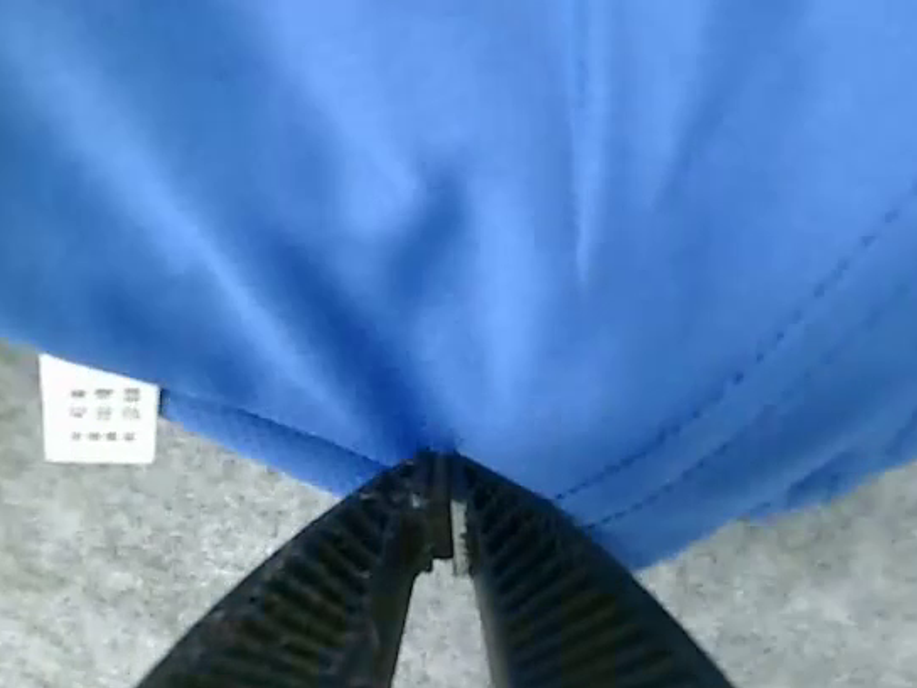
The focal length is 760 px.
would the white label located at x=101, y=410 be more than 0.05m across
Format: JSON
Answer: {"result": false}
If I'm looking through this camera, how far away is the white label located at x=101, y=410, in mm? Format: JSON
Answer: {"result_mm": 130}
